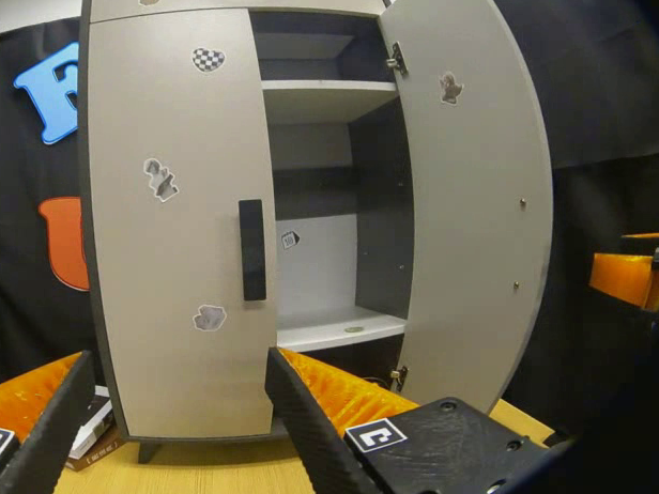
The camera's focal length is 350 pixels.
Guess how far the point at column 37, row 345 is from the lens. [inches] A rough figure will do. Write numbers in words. thirty-one inches
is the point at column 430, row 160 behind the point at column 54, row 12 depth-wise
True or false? false
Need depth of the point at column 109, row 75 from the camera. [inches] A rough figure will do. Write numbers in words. fourteen inches
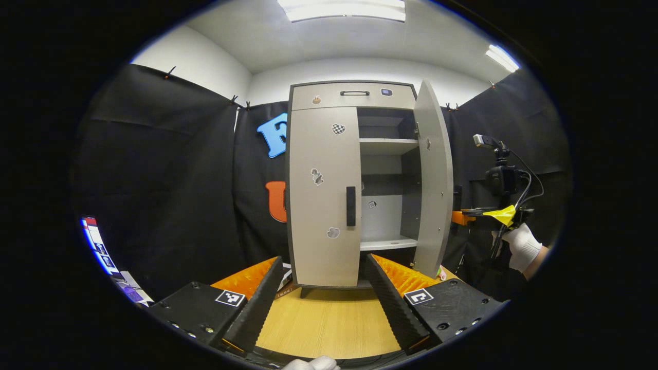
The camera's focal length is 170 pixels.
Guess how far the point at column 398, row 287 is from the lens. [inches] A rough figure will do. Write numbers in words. three inches
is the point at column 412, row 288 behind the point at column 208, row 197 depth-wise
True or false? false
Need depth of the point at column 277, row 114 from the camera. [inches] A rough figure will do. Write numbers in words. forty-five inches
